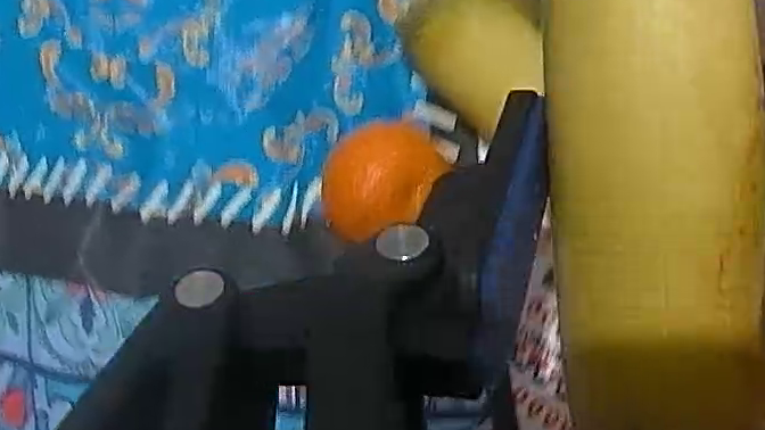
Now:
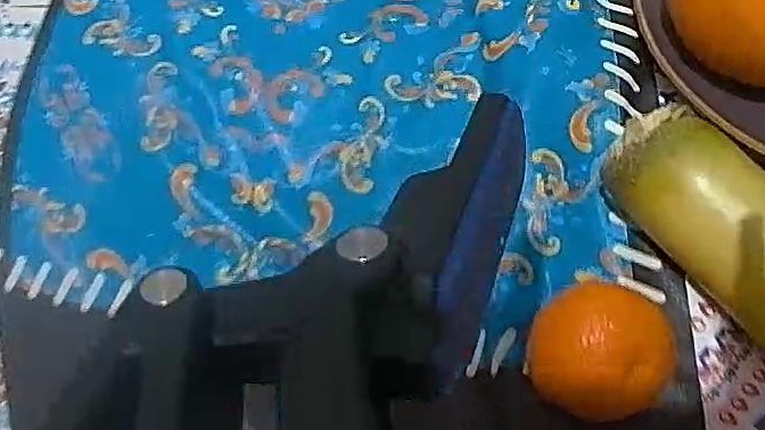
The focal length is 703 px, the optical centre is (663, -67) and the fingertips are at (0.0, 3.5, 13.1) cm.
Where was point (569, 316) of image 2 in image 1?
[351, 150]
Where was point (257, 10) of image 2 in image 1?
out of view
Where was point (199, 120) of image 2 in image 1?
[67, 6]
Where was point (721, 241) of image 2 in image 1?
[493, 90]
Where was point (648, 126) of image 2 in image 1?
out of view
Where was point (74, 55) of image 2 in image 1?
out of view
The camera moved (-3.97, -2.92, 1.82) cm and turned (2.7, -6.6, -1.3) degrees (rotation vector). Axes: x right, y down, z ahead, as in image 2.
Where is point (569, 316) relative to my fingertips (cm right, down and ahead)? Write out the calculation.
Match in image 1: (351, 150)
Lens distortion: too large to triangulate
Depth by eye ≈ 14.8 cm
Right of the camera ≈ -2.2 cm
Down from the camera ≈ 9.1 cm
Offset = (right, down, depth) − fingertips = (-2.2, 9.1, 14.8) − (0.0, 3.5, 13.1) = (-2.2, 5.6, 1.7) cm
Would closing now pinch that exact spot? no
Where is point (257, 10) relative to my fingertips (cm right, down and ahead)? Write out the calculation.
Match in image 1: out of view, so can't triangulate
Depth by eye ≈ 21.1 cm
Right of the camera ≈ -13.9 cm
Down from the camera ≈ 2.6 cm
Offset = (right, down, depth) − fingertips = (-13.9, 2.6, 21.1) − (0.0, 3.5, 13.1) = (-13.9, -0.9, 8.0) cm
Would closing now pinch that exact spot? no
